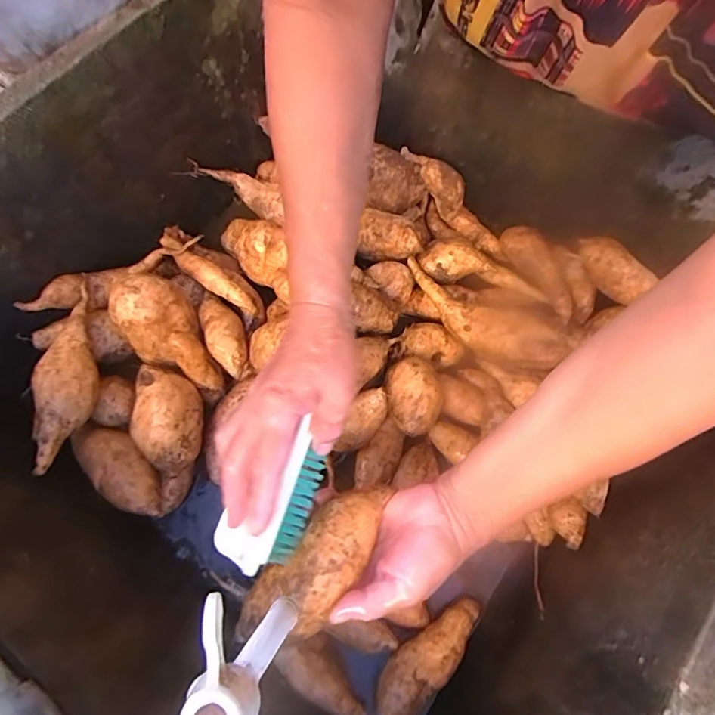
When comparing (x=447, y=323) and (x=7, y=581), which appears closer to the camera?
(x=7, y=581)

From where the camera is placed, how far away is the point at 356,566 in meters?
0.327

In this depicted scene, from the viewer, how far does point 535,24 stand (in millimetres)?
260

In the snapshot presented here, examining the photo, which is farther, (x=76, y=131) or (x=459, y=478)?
(x=76, y=131)

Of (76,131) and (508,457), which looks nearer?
(508,457)

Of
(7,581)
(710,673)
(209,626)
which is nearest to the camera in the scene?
(209,626)

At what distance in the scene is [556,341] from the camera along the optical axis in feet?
1.443

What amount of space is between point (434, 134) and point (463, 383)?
0.286m

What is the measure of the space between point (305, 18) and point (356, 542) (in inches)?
13.28

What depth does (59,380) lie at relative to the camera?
1.346 feet

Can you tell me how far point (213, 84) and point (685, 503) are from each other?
574 millimetres

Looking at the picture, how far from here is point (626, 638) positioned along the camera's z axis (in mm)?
287

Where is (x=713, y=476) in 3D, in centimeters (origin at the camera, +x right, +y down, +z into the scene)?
(24.0, 8.0, 31.7)

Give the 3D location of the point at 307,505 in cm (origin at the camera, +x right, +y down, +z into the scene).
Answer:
(-3.6, 10.6, 33.6)

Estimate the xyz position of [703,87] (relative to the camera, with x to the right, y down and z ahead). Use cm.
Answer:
(16.3, -12.8, 22.2)

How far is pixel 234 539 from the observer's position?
0.328 m

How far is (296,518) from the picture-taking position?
33.4 centimetres

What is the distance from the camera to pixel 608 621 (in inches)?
12.12

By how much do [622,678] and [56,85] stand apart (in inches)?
23.19

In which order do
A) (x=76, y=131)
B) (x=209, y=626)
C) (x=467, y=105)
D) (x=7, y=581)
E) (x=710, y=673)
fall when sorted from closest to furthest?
(x=209, y=626)
(x=710, y=673)
(x=7, y=581)
(x=76, y=131)
(x=467, y=105)

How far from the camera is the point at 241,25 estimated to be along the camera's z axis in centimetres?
49.1

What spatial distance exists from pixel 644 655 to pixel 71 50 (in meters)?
0.604

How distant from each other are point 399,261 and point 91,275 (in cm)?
31.6
